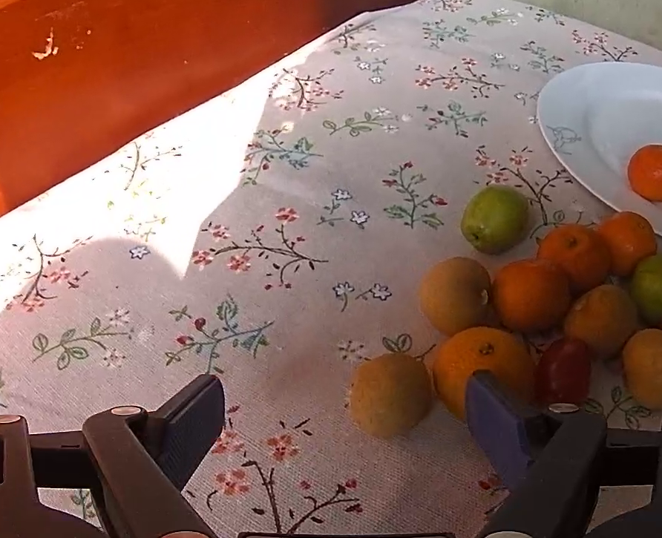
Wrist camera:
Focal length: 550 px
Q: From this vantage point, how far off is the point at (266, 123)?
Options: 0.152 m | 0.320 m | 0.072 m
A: 0.320 m
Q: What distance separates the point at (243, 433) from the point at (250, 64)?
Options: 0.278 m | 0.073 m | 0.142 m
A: 0.278 m
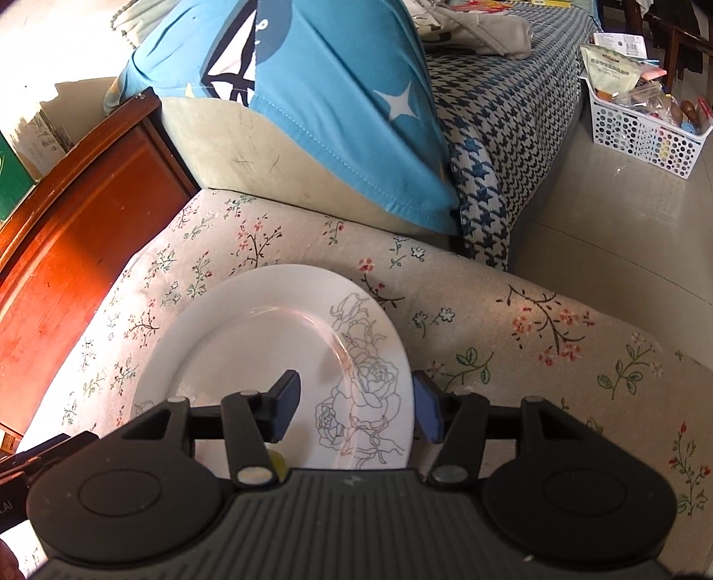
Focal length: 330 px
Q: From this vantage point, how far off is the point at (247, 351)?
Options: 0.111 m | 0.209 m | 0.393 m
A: 0.209 m
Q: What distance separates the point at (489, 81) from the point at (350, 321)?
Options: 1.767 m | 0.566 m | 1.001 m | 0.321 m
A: 0.321 m
